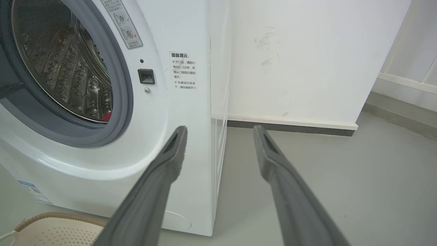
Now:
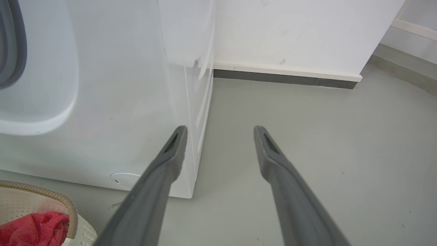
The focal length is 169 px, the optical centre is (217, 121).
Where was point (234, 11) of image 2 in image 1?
[244, 78]
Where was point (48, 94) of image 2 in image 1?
[127, 153]
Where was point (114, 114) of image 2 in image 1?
hidden
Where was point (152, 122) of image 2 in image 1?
[196, 173]
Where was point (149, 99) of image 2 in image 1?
[198, 160]
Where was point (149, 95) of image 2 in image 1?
[199, 157]
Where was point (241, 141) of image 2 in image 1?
[253, 184]
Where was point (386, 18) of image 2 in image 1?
[370, 80]
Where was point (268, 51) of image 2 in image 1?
[272, 106]
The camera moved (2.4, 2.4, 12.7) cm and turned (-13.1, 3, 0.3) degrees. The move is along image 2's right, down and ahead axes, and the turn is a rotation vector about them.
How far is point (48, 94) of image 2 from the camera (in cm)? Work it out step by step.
Match in image 1: (127, 153)
Lens distortion: too large to triangulate
Depth ≈ 22.2 cm
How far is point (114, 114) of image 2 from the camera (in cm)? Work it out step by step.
Match in image 1: hidden, so can't triangulate
Depth ≈ 20.9 cm
